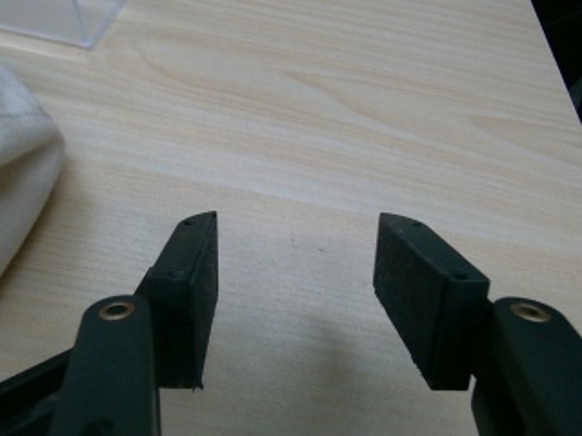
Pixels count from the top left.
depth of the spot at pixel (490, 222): 14.9 cm
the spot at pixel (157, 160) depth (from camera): 13.9 cm
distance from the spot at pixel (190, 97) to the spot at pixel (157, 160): 3.5 cm
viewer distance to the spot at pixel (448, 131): 17.1 cm
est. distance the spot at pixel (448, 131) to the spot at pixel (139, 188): 12.7 cm
